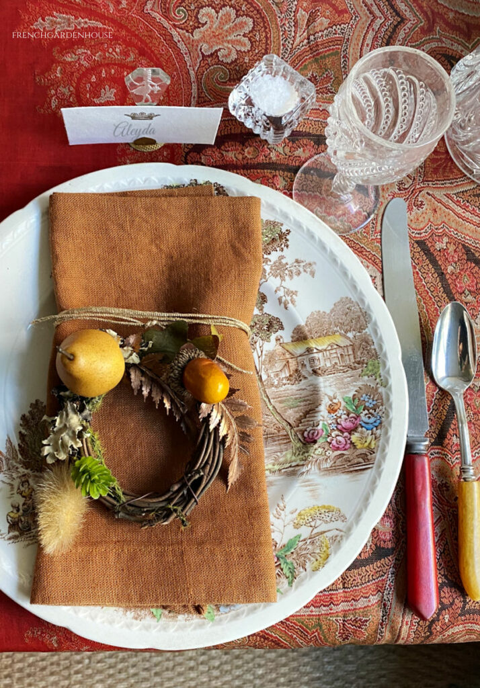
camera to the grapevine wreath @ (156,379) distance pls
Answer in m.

0.400

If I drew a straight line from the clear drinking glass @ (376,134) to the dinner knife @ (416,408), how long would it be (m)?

0.157

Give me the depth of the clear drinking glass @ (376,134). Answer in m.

0.450

